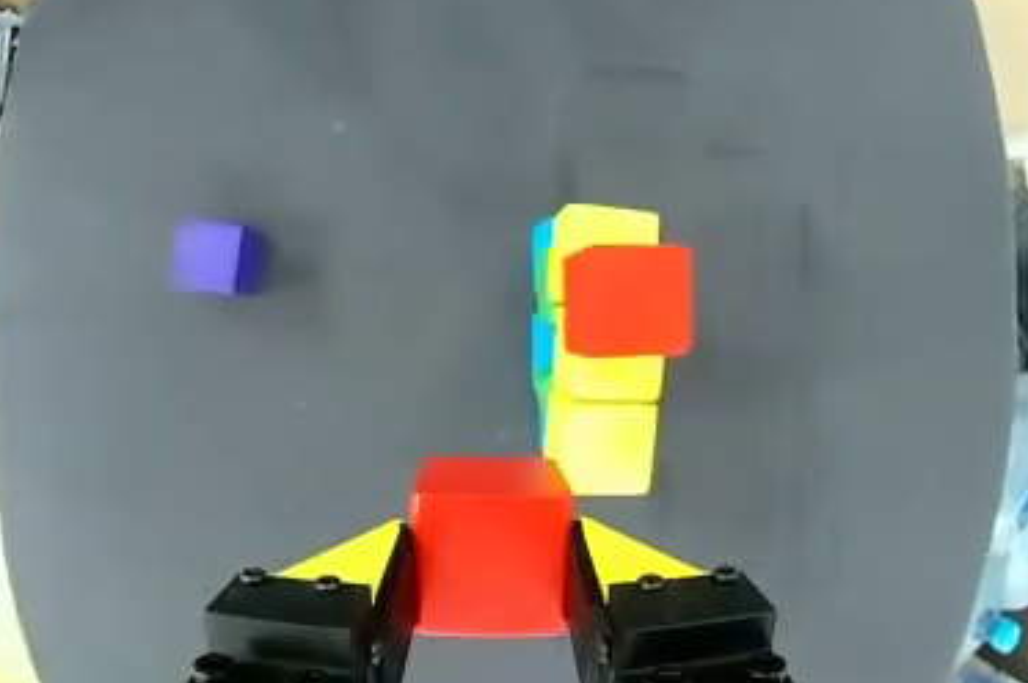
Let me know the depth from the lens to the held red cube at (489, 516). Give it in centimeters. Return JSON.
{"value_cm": 10.1}

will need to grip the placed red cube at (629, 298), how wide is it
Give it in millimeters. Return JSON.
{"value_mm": 36}

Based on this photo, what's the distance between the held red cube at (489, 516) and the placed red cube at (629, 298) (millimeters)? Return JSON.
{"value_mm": 74}

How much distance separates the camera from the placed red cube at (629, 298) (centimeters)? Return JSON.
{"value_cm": 15.1}

